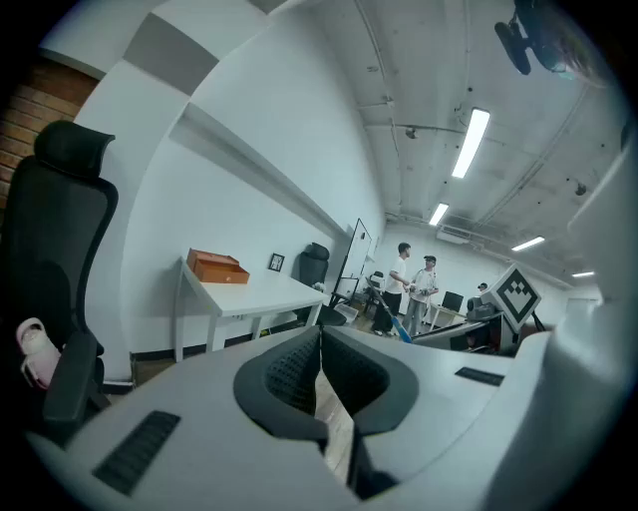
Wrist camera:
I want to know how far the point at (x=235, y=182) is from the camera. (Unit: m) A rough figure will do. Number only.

1.17

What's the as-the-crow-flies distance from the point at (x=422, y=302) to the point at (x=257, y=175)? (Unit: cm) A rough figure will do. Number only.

427

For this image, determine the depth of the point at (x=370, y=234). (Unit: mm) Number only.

4509

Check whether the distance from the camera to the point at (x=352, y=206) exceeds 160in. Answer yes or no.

no

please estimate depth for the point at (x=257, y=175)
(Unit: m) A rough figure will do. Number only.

1.32

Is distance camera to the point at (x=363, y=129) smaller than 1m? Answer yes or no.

no

